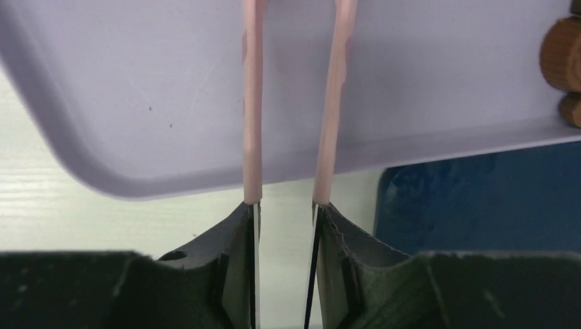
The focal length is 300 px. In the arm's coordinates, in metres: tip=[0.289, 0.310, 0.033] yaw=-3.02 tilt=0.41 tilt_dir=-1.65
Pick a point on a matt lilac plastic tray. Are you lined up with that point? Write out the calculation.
Matt lilac plastic tray: at (124, 68)
Spot straight below the gripper: (283, 182)
Gap right in the picture ≈ -0.072 m
Gap up in the picture ≈ 0.061 m
Picture right, in the arm's axes = (cos(yaw), sin(yaw)) = (cos(-3.02), sin(-3.02)) = (-0.993, -0.121)
Picture up, in the arm's axes = (-sin(yaw), cos(yaw)) = (0.121, -0.993)
Move = gap right × picture right + gap up × picture up = -0.072 × (-0.993, -0.121) + 0.061 × (0.121, -0.993) = (0.079, -0.052) m
New position = tip + move = (0.289, 0.310) + (0.079, -0.052) = (0.368, 0.258) m
Distance to move = √(0.079² + (-0.052)²) = 0.095 m
Lined up (within 0.02 m)? 0.095 ≥ 0.02, so no
